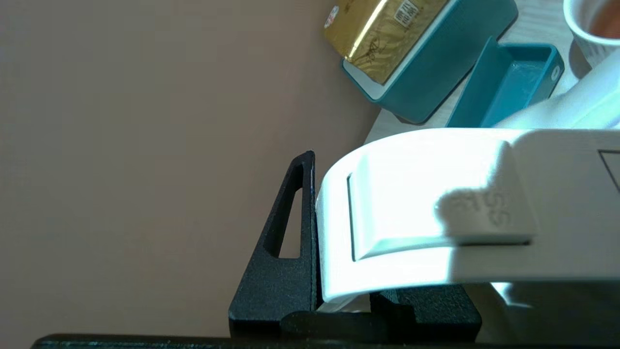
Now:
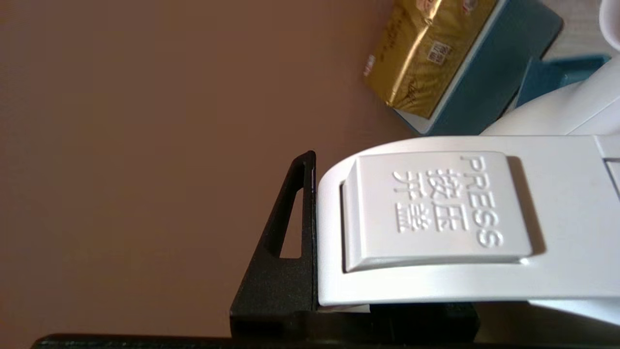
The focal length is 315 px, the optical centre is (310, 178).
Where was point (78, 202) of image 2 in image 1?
out of view
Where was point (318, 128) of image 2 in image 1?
[266, 78]
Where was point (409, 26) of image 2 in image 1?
out of view
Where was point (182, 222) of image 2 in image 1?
[90, 161]
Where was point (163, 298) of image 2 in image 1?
[55, 250]
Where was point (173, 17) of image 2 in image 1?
out of view
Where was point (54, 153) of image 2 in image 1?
out of view
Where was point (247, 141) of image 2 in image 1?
[182, 77]
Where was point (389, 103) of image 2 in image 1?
[348, 58]
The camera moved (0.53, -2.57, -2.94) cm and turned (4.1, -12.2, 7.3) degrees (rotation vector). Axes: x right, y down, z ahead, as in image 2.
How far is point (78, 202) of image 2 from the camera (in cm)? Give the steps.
Match in image 1: out of view, so can't triangulate
Depth by eye ≈ 39.4 cm
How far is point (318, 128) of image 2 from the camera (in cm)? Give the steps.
Match in image 1: (266, 78)
Lens distortion: small
Corrected for the turn = (266, 78) rotated by (-4.1, 12.2, -7.3) degrees = (323, 105)
Shift in y = 105 − 128 = -23 px
Pixels from centre = 105 − 178 = -73 px
Depth = (focal length × move down − pixels from centre × move ahead) / shift = (315 × (-2.57) − (-73) × (-2.94)) / (-23) = (-809.55 − 214.62) / (-23) = -1024.17 / (-23) = 44.5 cm
